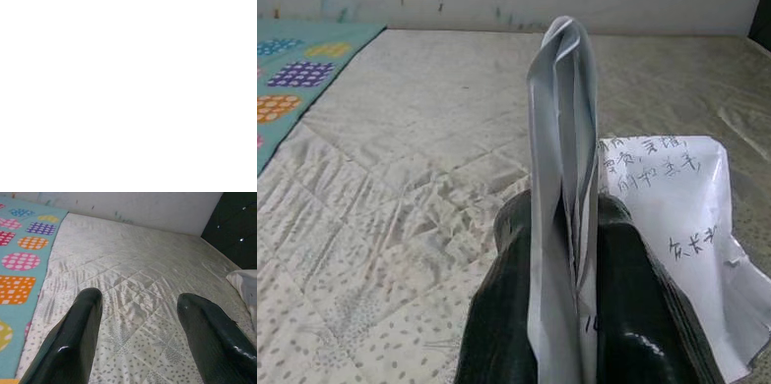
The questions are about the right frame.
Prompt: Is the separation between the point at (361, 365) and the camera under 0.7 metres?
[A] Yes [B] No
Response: [A]

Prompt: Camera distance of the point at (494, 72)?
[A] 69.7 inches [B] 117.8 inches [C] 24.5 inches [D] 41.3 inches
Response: [D]

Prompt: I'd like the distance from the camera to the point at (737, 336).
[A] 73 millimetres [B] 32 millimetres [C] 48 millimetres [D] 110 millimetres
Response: [D]

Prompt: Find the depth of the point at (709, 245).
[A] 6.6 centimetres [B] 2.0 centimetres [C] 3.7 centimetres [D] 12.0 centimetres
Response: [D]

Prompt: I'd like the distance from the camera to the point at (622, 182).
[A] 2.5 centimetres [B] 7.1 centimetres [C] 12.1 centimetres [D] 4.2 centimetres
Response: [C]

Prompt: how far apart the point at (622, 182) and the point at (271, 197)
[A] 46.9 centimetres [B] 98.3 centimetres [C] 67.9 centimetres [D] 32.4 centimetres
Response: [C]

